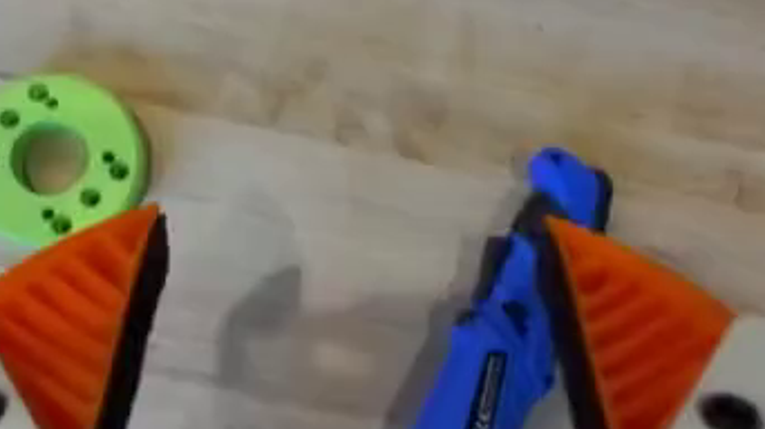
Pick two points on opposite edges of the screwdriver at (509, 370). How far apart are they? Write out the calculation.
Actual size ≈ 5.3 cm
Edges: (449, 346), (551, 387)
Size in the image = √((551 − 449)² + (387 − 346)²) = 110 px
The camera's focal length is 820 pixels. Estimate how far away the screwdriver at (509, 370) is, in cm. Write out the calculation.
Distance from the camera = focal length × actual size ÷ size in the image = 820 × 5.3 ÷ 110 = 39.5 cm
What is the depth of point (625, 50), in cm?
46.0
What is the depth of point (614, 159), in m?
0.448
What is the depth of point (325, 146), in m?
0.437
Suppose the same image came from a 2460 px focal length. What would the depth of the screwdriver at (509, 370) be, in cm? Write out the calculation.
Distance from the camera = focal length × actual size ÷ size in the image = 2460 × 5.3 ÷ 110 = 118.5 cm
